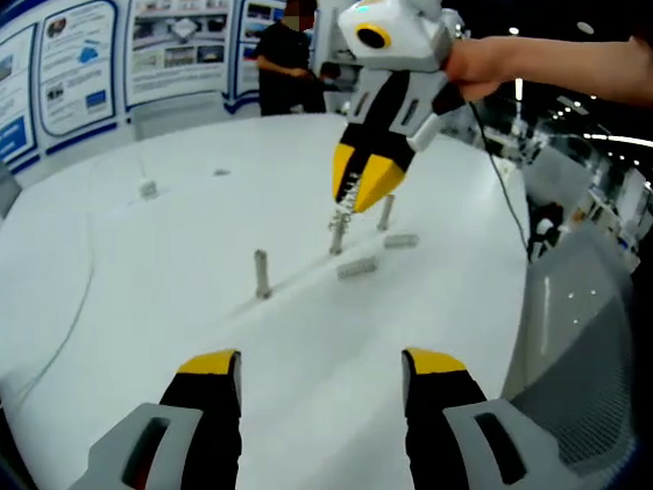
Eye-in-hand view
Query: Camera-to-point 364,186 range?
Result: 17.9 centimeters
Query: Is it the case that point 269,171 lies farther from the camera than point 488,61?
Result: yep
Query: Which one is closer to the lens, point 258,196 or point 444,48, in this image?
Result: point 444,48
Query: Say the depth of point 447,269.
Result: 32.5 centimeters
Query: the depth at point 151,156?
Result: 56.1 centimeters
